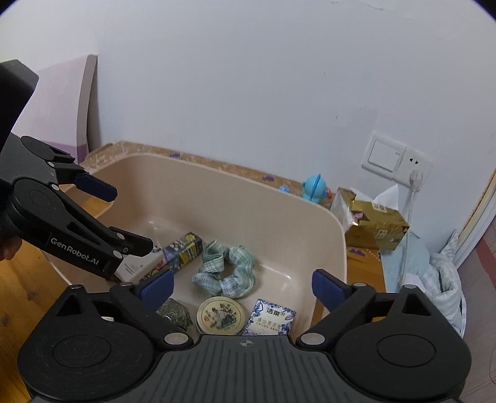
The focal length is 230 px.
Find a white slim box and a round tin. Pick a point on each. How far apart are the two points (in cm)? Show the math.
White slim box: at (136, 267), depth ≈ 25.4 cm
Round tin: at (221, 314), depth ≈ 23.5 cm
Difference across the image ≈ 11.4 cm
Depth difference = 25.4 − 23.5 = 1.9 cm
Distance = √(difference across the image² + depth difference²) = √(11.4² + 1.9²) = 11.6 cm
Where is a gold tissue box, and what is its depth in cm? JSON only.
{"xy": [375, 223], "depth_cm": 35.3}
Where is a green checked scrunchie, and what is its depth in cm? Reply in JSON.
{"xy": [224, 269], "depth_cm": 28.0}
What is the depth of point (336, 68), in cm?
37.7
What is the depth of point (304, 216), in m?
0.265
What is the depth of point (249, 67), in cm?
42.8
